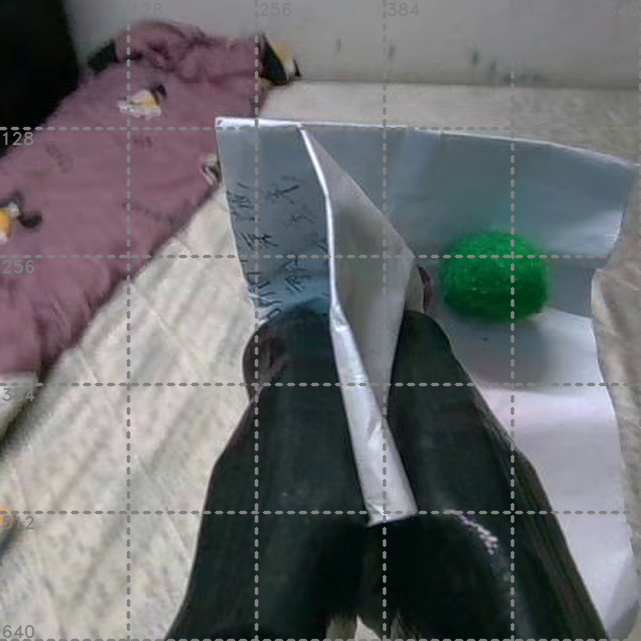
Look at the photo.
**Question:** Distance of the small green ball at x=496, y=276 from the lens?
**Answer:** I'd estimate 4.3 inches.

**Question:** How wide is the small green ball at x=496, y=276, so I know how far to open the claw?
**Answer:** Something like 0.8 inches.

